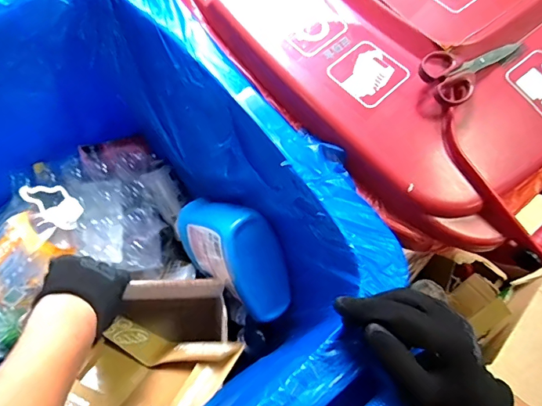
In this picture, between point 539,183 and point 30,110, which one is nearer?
point 539,183

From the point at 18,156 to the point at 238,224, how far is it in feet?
1.453

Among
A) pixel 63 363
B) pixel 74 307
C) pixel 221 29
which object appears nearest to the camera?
pixel 63 363

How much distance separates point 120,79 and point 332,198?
41.7 centimetres

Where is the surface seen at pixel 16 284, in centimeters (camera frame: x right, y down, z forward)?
(-34.9, 11.2, 59.0)

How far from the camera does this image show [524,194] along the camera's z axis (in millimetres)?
520

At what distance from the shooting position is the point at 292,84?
516 mm

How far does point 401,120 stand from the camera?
0.487 m

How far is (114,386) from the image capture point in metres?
0.565

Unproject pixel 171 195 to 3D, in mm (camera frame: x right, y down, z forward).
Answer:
(-191, -13, 838)

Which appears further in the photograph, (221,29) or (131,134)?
(131,134)

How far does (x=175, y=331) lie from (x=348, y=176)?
335mm

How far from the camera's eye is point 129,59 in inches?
25.25

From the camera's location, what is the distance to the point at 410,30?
522 mm

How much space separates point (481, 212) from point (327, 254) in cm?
17.0

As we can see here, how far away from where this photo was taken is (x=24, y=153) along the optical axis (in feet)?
2.524

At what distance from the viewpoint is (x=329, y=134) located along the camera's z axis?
50.9cm

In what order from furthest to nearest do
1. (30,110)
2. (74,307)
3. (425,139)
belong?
(30,110) > (425,139) > (74,307)

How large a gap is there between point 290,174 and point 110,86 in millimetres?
412

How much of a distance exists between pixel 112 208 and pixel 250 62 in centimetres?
35.7

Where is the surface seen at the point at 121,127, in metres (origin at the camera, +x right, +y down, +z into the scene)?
(-0.283, -0.142, 0.831)

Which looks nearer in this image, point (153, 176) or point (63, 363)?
point (63, 363)

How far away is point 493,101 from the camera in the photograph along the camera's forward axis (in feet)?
1.650
